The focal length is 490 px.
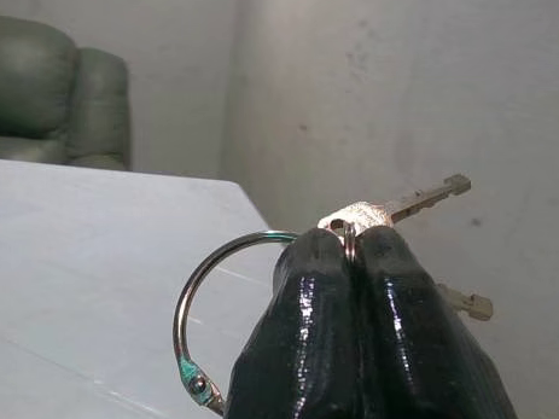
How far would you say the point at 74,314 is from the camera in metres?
0.436

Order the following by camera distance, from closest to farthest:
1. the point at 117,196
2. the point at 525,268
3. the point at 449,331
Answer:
1. the point at 449,331
2. the point at 525,268
3. the point at 117,196

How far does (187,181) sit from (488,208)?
1.868 ft

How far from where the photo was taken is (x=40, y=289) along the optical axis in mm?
468

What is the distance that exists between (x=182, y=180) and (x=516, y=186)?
24.00 inches

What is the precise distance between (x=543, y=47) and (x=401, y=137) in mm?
258

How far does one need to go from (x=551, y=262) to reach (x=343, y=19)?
619 millimetres

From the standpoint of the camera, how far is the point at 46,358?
0.375 metres

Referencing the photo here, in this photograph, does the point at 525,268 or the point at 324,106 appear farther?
the point at 324,106

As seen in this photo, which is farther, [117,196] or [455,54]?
[117,196]

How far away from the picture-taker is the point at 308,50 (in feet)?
3.359

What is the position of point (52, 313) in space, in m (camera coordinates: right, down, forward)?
(-0.195, 0.090, 0.433)

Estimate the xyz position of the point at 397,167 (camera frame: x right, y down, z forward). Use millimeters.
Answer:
(162, -58, 677)

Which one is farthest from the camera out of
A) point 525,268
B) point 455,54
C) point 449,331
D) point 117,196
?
point 117,196

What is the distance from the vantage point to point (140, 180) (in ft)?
2.918

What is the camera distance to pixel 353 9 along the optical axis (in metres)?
0.844

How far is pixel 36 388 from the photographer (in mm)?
344

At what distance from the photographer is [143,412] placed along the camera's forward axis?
13.14 inches

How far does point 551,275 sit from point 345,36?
59.5 centimetres

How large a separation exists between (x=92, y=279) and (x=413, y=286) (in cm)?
48.0

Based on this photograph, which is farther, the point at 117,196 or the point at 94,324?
the point at 117,196

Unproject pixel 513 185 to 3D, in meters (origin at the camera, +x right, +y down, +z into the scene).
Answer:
(0.214, -0.022, 0.444)

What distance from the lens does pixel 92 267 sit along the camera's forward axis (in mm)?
526
